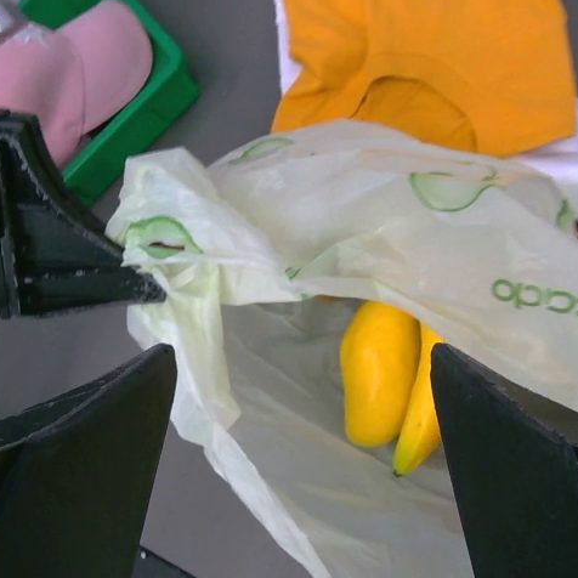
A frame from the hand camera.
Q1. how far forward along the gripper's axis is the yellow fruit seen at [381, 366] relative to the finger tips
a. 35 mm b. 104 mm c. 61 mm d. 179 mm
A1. b

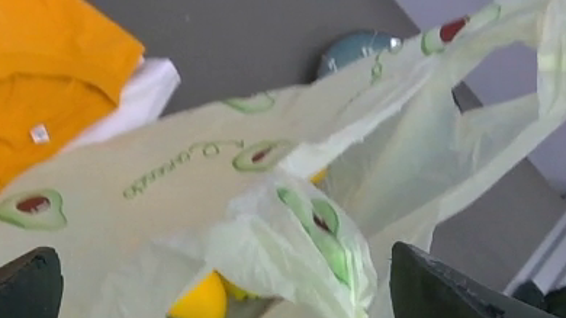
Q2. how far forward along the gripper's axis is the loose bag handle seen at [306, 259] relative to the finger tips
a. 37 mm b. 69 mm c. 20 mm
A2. b

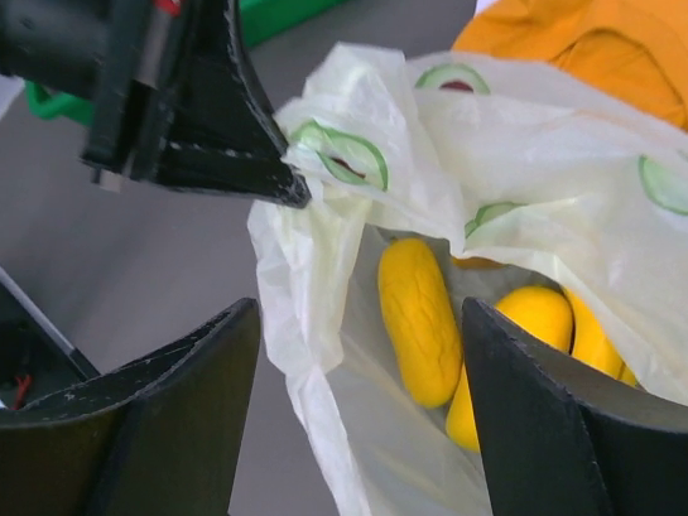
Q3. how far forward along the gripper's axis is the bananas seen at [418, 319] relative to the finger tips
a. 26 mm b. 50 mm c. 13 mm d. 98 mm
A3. d

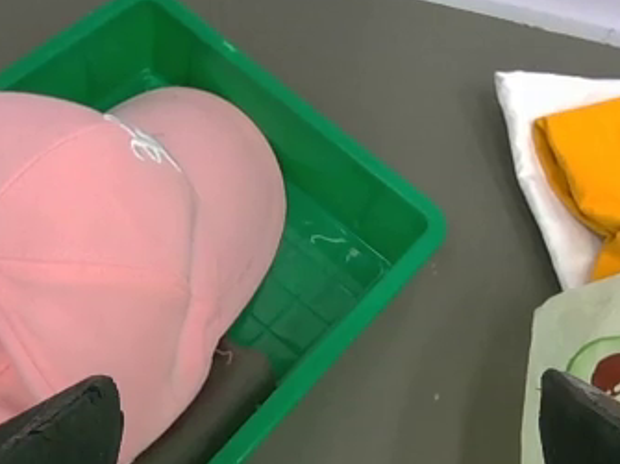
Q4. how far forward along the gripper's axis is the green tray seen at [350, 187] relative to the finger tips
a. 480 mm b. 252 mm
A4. b

